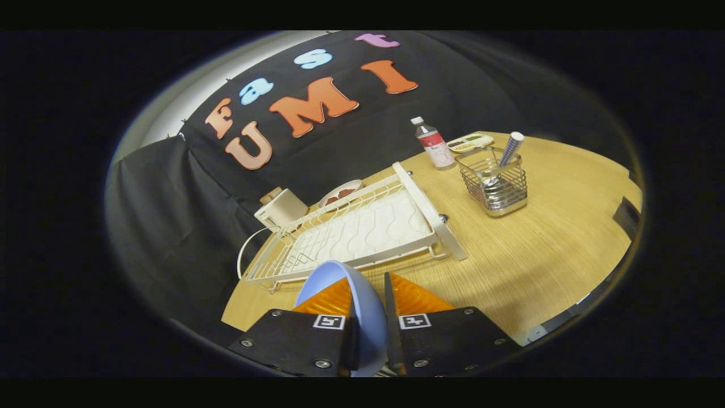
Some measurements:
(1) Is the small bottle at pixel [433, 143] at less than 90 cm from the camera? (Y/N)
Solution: Y.
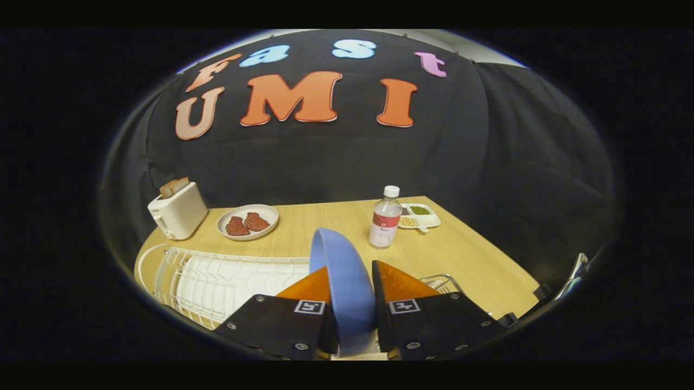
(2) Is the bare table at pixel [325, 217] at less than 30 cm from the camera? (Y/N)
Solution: N.
